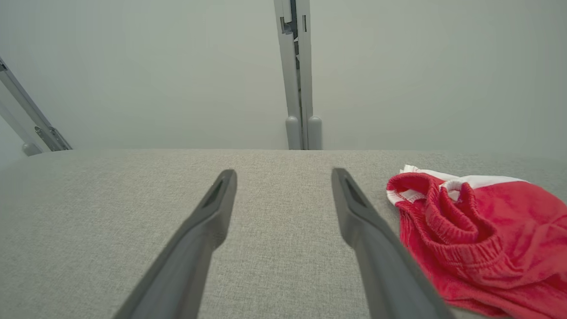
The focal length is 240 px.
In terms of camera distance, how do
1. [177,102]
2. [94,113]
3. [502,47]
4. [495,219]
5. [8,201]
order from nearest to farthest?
[495,219], [8,201], [502,47], [177,102], [94,113]

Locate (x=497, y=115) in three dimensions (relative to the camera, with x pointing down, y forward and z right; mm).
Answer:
(-111, 611, 544)

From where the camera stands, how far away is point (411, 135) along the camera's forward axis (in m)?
0.689

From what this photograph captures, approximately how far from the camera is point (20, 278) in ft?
0.804

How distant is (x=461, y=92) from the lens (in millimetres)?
593

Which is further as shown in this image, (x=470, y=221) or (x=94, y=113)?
(x=94, y=113)

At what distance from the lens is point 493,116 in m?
0.614

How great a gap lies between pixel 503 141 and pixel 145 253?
857 mm

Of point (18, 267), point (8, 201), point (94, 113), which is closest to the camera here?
point (18, 267)

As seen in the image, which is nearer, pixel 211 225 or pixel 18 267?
pixel 211 225

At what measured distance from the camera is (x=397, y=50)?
560 millimetres

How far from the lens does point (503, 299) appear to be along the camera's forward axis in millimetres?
175

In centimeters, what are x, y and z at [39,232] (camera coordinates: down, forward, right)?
(9.7, 29.5, -32.2)

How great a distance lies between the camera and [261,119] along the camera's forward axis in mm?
743

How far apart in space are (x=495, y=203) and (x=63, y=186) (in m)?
0.585

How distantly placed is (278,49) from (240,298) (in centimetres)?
56.2

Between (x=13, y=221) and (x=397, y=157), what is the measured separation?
56.7cm

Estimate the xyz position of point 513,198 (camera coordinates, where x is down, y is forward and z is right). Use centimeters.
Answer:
(3.8, 23.6, 22.6)

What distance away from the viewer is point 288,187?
31.9 centimetres

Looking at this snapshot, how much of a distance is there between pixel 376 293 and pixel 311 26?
60.4 cm

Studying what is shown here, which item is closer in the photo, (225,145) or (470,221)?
(470,221)

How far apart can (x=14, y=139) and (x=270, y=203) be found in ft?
3.337

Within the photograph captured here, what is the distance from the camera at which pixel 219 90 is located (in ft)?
2.295
